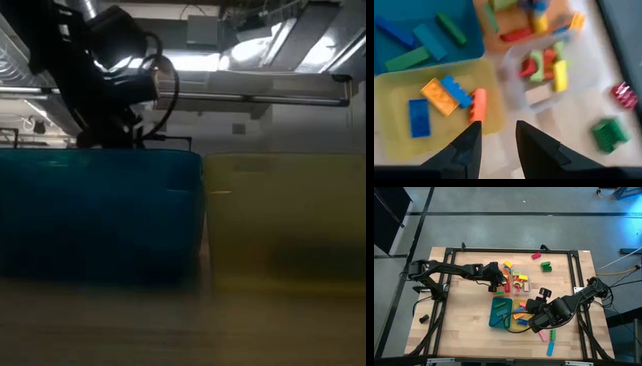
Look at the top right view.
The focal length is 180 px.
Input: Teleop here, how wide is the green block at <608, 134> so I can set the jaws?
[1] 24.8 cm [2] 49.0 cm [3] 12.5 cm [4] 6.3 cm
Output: [4] 6.3 cm
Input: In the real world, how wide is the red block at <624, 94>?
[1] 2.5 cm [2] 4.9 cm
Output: [2] 4.9 cm
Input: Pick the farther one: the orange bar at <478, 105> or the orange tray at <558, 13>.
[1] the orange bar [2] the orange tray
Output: [2] the orange tray
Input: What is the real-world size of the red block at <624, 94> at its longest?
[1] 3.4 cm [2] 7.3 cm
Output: [2] 7.3 cm
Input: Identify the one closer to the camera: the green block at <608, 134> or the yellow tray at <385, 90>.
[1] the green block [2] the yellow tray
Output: [2] the yellow tray
